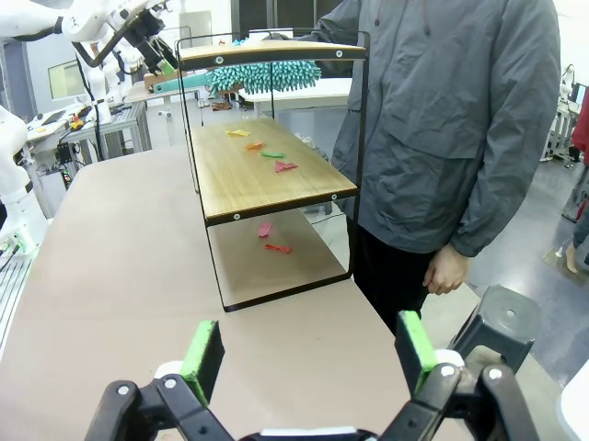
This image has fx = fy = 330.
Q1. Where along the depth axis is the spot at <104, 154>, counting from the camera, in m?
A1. 2.119

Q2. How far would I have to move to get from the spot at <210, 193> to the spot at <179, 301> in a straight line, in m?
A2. 0.181

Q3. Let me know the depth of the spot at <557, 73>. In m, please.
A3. 0.338

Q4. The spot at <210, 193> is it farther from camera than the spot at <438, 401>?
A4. Yep

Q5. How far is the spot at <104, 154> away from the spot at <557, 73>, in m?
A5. 2.538

